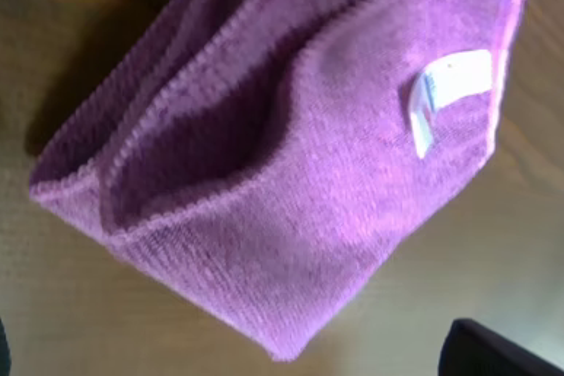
Work out whether, in its camera frame, the gripper shifts up or down to point straight at the small white tag near (456, 77).
up
Left or right: which way must the jaws travel to line up with the small white tag near (456, 77)?
right
tool tip to the lilac cloth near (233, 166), distance please
Report lengths in metres.
0.045
Would the small white tag near (456, 77) remain out ahead of the end effector after it moves 0.16 m forward? (yes/no)
No
